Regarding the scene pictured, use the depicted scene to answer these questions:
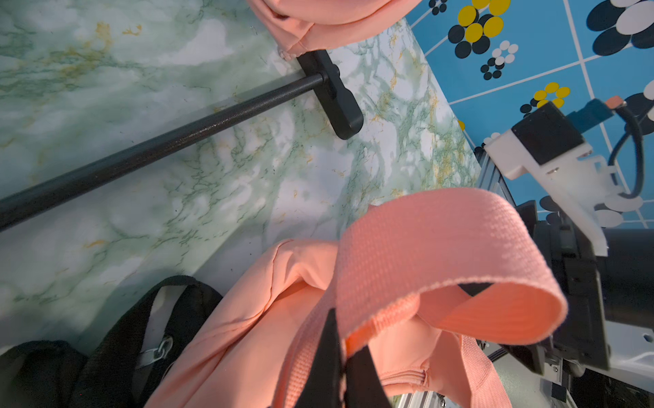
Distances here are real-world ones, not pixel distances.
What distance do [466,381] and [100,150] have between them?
0.31 metres

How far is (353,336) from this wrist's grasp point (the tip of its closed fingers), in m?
0.03

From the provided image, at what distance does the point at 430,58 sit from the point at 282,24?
0.43 meters

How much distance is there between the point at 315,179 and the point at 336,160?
0.04 m

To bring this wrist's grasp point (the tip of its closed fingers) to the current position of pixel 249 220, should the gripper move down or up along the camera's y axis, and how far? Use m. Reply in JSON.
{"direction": "up", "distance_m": 0.027}

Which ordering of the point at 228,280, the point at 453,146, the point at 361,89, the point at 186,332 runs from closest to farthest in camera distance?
the point at 186,332 → the point at 228,280 → the point at 361,89 → the point at 453,146

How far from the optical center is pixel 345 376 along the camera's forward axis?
0.06 m

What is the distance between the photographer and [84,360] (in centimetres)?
13.1

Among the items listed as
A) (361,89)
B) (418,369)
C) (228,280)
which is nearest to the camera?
(228,280)

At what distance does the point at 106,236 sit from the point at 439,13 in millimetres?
554

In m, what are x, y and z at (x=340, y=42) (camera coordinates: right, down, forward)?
(0.002, -0.101, 0.165)

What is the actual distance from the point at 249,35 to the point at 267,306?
230 millimetres

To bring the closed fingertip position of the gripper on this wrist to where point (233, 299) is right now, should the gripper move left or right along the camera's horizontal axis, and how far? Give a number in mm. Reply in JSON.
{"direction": "left", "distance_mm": 69}

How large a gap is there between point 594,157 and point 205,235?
0.908ft

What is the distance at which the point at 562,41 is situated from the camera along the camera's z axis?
0.36 meters

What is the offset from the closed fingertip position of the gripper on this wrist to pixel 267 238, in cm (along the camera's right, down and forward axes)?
(-6.4, -1.1, 11.1)

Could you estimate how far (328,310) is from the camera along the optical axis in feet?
0.27

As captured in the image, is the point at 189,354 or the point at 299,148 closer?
the point at 189,354

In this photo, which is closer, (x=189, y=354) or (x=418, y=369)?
(x=189, y=354)

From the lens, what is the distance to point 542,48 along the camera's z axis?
378mm

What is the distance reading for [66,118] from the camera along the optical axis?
143 mm

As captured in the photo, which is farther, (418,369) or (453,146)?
(453,146)

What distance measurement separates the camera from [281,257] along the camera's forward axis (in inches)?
6.60

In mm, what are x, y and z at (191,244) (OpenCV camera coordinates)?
(-111, 37, 172)

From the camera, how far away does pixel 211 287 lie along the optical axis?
17.5 centimetres

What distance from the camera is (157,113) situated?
0.558ft

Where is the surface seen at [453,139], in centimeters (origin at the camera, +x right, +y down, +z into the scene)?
(22.2, -9.5, 44.0)
